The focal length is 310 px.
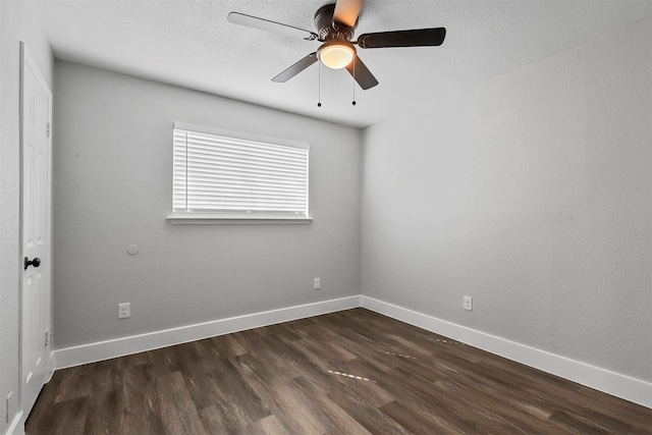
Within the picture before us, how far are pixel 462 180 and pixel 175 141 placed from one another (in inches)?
107

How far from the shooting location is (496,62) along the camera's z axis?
7.90 ft

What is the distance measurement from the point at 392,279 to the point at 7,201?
3.25 m

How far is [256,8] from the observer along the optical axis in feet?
6.02

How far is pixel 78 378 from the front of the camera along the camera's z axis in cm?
220

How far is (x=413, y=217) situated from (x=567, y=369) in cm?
180

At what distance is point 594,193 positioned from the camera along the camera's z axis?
2.12 meters

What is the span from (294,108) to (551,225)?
8.59 feet

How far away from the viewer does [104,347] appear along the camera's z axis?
2.49 metres

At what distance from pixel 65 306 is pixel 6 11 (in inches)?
77.4

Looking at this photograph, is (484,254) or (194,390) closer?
(194,390)

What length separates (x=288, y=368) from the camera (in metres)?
2.37

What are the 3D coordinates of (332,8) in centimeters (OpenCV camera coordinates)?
(4, -122, 180)

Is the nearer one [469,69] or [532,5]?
[532,5]

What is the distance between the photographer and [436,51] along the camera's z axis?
7.38 ft

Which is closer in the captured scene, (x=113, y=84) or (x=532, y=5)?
(x=532, y=5)

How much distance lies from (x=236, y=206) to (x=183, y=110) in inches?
40.1

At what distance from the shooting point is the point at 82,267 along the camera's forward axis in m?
2.44

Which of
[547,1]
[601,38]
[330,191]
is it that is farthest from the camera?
[330,191]

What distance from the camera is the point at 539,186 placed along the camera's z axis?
239 centimetres

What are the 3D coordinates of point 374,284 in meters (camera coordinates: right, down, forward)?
(0.61, 0.85, 3.89)

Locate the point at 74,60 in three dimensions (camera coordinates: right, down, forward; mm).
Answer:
(-1945, -1215, 2389)

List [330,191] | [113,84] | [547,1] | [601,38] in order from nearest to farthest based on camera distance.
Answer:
[547,1] < [601,38] < [113,84] < [330,191]
